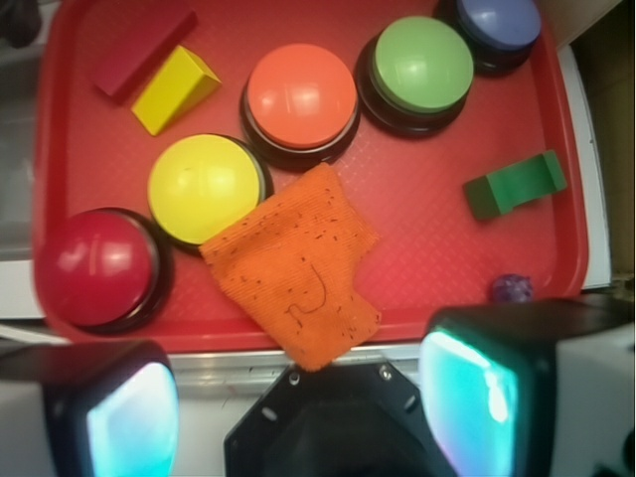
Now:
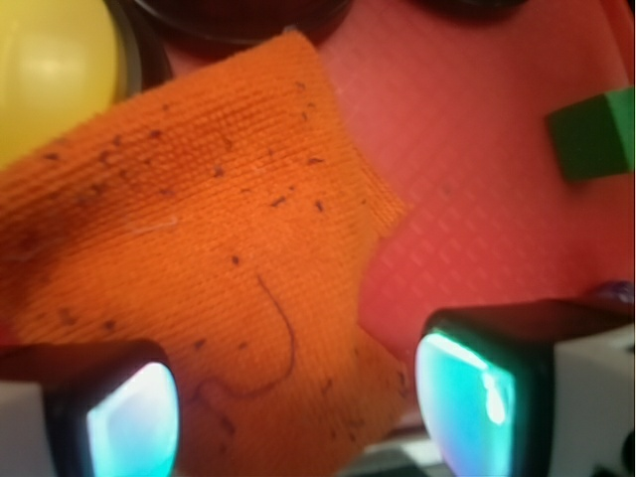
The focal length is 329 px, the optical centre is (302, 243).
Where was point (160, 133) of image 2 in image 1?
[277, 214]
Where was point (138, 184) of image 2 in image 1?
[269, 231]
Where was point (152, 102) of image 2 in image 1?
[274, 202]
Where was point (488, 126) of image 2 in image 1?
[427, 193]
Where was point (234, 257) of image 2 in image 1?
[302, 258]
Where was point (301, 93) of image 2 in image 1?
[328, 193]
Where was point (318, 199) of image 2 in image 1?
[335, 235]
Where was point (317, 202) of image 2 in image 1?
[334, 236]
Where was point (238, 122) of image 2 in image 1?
[303, 207]
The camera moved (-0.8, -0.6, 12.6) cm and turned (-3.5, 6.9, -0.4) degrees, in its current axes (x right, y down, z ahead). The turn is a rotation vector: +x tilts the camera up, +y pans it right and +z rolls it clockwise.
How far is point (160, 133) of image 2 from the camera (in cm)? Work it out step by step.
Match in image 1: (277, 214)
Lens distortion: small
Corrected for the turn = (277, 214) rotated by (3.5, -6.9, 0.4) degrees = (237, 193)
Parallax in x = 237 - 160 = 77 px
Pixels from centre = 237 - 302 = -65 px
Depth = (focal length × move right - pixels from centre × move ahead) / parallax = (329 × (-0.8) - (-65) × 12.6) / 77 = (-263.2 - (-819)) / 77 = 555.8 / 77 = 7.2 cm
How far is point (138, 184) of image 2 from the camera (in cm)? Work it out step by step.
Match in image 1: (269, 231)
Lens distortion: small
Corrected for the turn = (269, 231) rotated by (3.5, -6.9, 0.4) degrees = (228, 210)
Parallax in x = 228 - 138 = 90 px
Pixels from centre = 228 - 302 = -74 px
Depth = (focal length × move right - pixels from centre × move ahead) / parallax = (329 × (-0.8) - (-74) × 12.6) / 90 = (-263.2 - (-932.4)) / 90 = 669.2 / 90 = 7.4 cm
